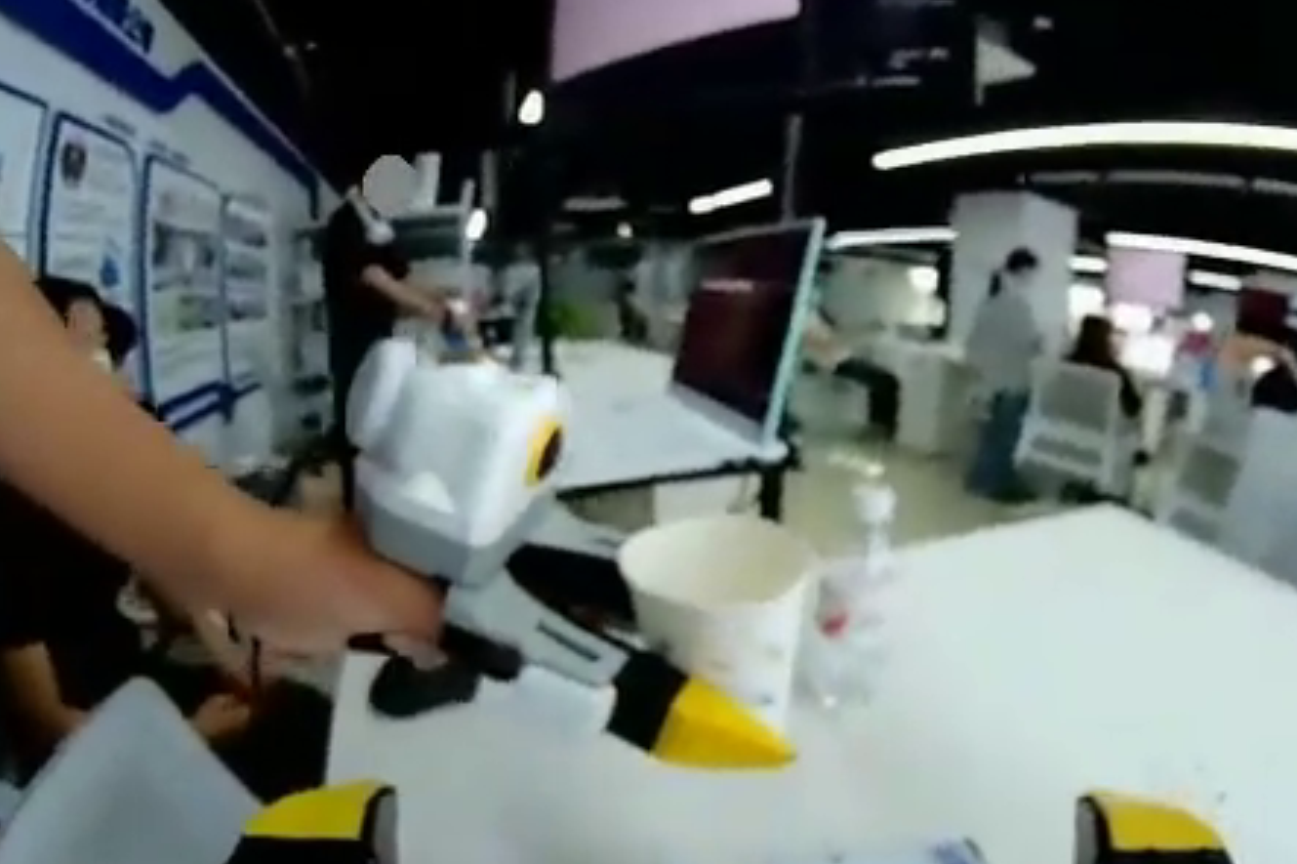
Query: Reading the photo row by row from the top, which of the bottle at column 850, row 645 or the laptop would you reach first?
Result: The laptop.
Query: Rotating the picture 90 degrees counterclockwise, which would sit farther left, the bottle at column 850, row 645 or the laptop?
Result: The laptop.
